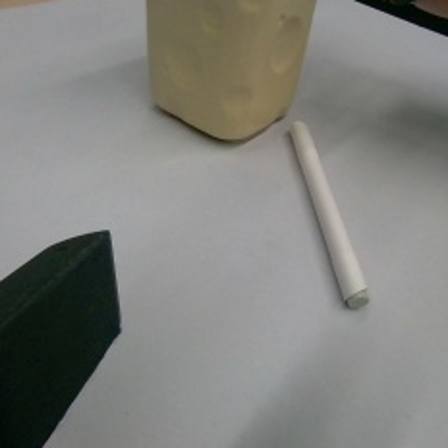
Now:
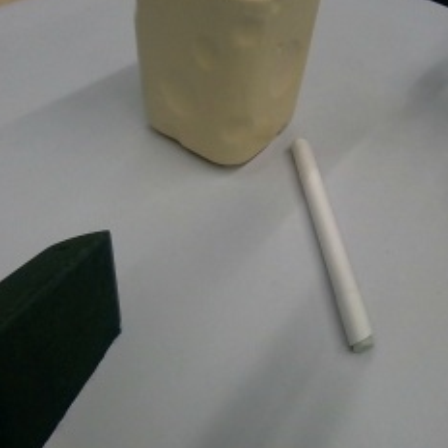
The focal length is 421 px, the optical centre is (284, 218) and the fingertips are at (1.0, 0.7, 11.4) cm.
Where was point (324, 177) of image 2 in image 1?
[321, 157]
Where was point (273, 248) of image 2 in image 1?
[270, 215]
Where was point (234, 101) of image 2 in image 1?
[236, 69]
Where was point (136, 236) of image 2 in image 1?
[136, 212]
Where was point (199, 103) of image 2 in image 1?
[203, 72]
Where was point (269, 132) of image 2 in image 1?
[269, 112]
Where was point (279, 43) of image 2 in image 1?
[280, 15]
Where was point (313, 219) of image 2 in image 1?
[310, 191]
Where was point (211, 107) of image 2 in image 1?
[214, 75]
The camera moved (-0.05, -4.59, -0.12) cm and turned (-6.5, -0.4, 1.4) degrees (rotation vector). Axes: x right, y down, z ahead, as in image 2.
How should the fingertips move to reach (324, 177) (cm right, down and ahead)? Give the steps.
Same point in image 1: (321, 157)
Lens distortion: small
With the camera's turn undone = (321, 157) rotated by (6.5, 0.4, -1.4) degrees = (323, 106)
Parallax in y = 106 − 177 = -71 px
Pixels from centre = 106 − 218 = -112 px
Depth = (focal length × move down − pixels from centre × move ahead) / parallax = (421 × (-4.59) − (-112) × (-0.12)) / (-71) = (-1932.39 − 13.44) / (-71) = -1945.83 / (-71) = 27.4 cm
Right of the camera = (x − centre x) × depth / focal length = (324 − 284) × 27.4 / 421 = 2.6 cm
Down from the camera = (y − centre y) × depth / focal length = (177 − 218) × 27.4 / 421 = -2.7 cm
From the fingertips = (right, down, depth) − fingertips = (2.6, -2.7, 27.4) − (1.0, 0.7, 11.4) = (1.6, -3.4, 16.0) cm
Between the fingers? no
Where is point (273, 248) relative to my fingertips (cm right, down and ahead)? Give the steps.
Same point in image 1: (270, 215)
Lens distortion: small
With the camera's turn undone = (270, 215) rotated by (6.5, 0.4, -1.4) degrees = (272, 167)
Parallax in y = 167 − 248 = -81 px
Pixels from centre = 167 − 218 = -51 px
Depth = (focal length × move down − pixels from centre × move ahead) / parallax = (421 × (-4.59) − (-51) × (-0.12)) / (-81) = (-1932.39 − 6.12) / (-81) = -1938.51 / (-81) = 23.9 cm
Right of the camera = (x − centre x) × depth / focal length = (273 − 284) × 23.9 / 421 = -0.6 cm
Down from the camera = (y − centre y) × depth / focal length = (248 − 218) × 23.9 / 421 = 1.7 cm
From the fingertips = (right, down, depth) − fingertips = (-0.6, 1.7, 23.9) − (1.0, 0.7, 11.4) = (-1.6, 1.0, 12.5) cm
Between the fingers? no
